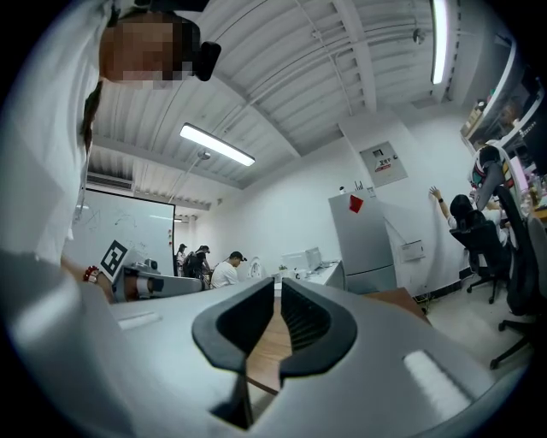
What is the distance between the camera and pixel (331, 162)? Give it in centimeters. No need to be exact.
201
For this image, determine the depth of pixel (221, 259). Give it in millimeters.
3459
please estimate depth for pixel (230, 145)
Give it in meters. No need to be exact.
1.65
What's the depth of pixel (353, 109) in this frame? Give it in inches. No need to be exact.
61
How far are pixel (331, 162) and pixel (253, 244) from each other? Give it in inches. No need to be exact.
89
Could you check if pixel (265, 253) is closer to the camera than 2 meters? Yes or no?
No.
